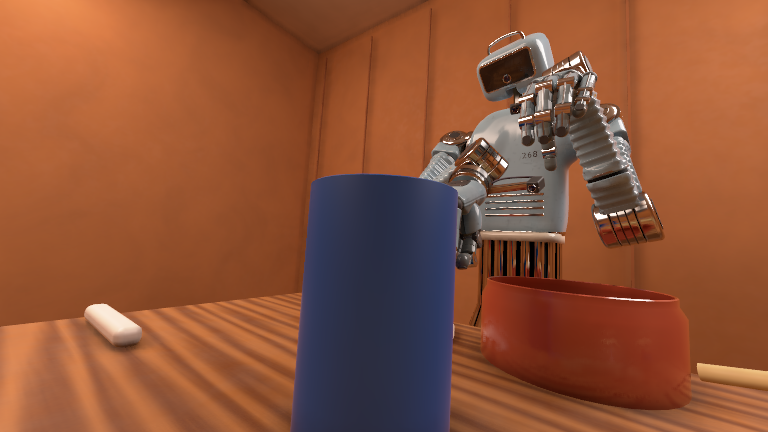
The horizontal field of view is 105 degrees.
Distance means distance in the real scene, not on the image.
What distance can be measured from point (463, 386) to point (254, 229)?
2.186m

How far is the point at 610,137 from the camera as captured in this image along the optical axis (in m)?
0.515

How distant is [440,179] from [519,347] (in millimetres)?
310

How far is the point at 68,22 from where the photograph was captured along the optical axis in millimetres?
1484

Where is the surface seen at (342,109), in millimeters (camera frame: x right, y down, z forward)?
(-353, -905, 2516)

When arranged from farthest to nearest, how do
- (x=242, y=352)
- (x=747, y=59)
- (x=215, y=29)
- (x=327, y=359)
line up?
(x=215, y=29)
(x=747, y=59)
(x=242, y=352)
(x=327, y=359)

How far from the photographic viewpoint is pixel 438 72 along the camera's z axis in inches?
78.52

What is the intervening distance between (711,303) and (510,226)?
1024mm

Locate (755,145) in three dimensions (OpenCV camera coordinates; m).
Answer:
(1.411, -0.268, 1.124)

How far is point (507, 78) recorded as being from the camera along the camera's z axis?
837mm

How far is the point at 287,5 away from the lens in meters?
2.237

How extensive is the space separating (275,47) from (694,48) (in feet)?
8.498

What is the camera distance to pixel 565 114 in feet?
1.107

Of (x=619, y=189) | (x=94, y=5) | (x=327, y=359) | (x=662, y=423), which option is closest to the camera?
(x=327, y=359)

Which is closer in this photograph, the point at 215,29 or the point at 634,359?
the point at 634,359

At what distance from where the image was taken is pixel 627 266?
1.303 metres

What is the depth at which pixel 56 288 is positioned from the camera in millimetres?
1443

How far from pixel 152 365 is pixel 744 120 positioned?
1947 millimetres

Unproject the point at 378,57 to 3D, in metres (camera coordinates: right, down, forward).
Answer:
(-0.043, -1.252, 2.338)

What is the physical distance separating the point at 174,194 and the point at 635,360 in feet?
7.265

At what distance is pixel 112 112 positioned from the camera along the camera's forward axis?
1.615 metres

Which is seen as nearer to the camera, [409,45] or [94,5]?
[94,5]

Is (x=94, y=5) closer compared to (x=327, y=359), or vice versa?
(x=327, y=359)
